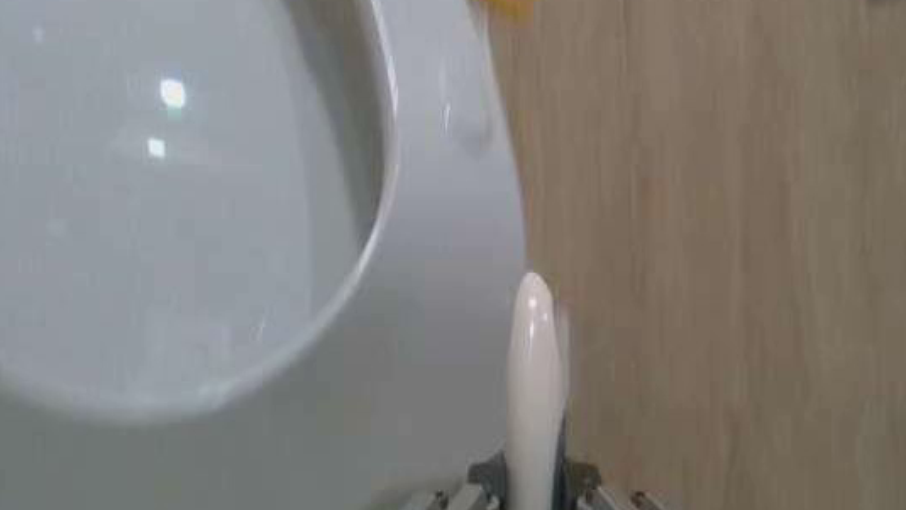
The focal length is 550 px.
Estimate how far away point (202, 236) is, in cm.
29.0
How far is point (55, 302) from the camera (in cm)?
23.7
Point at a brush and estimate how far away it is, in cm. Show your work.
Location: (535, 402)
Opposite edges: (507, 408), (565, 409)
Span in pixels = √((565 − 507)² + (409 − 408)²) = 58 px
Physical span ≈ 2.1 cm
Depth = focal length × physical span ÷ span in pixels = 550 × 2.1 ÷ 58 = 19.9 cm
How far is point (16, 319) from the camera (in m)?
0.224
